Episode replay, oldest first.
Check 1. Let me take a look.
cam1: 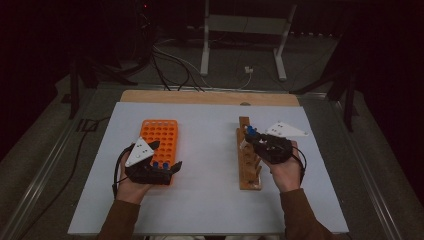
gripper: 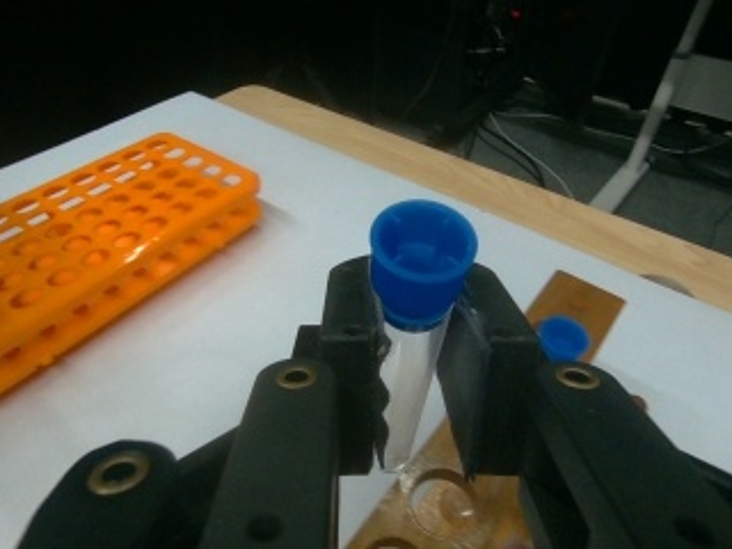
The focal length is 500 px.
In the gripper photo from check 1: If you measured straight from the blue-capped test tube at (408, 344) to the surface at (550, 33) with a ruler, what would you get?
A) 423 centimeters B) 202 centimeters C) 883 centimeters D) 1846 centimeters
B) 202 centimeters
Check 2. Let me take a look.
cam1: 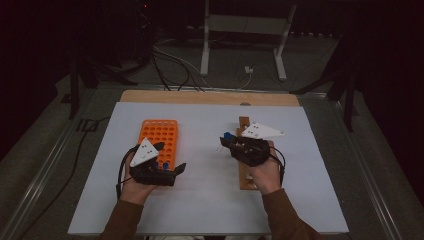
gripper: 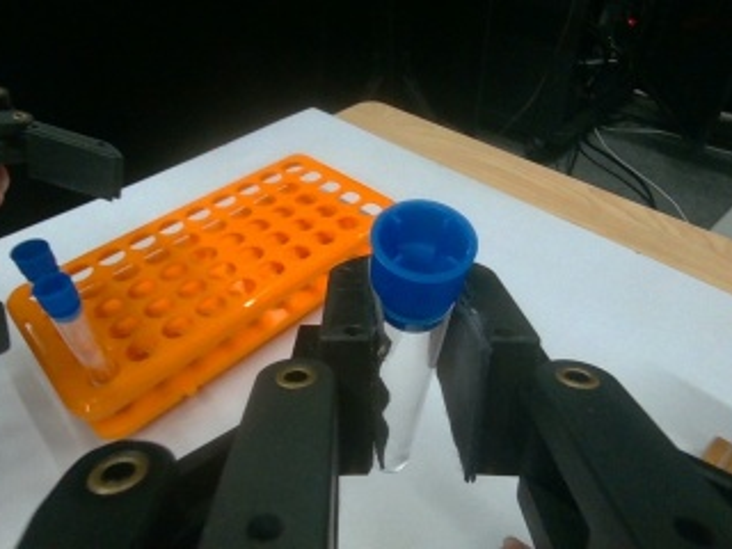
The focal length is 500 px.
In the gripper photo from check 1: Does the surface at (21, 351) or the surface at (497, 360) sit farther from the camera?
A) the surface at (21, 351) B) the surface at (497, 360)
A) the surface at (21, 351)
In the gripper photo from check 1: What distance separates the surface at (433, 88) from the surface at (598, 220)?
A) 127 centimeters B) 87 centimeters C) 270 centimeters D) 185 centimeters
A) 127 centimeters
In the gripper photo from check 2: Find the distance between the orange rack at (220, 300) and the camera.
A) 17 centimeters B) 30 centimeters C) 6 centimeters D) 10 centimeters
B) 30 centimeters
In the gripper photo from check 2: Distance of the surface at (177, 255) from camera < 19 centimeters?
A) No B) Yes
A) No
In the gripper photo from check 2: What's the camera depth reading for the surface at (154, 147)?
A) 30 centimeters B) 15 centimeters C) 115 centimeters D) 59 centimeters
C) 115 centimeters
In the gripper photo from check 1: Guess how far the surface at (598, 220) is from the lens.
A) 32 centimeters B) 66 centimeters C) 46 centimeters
C) 46 centimeters
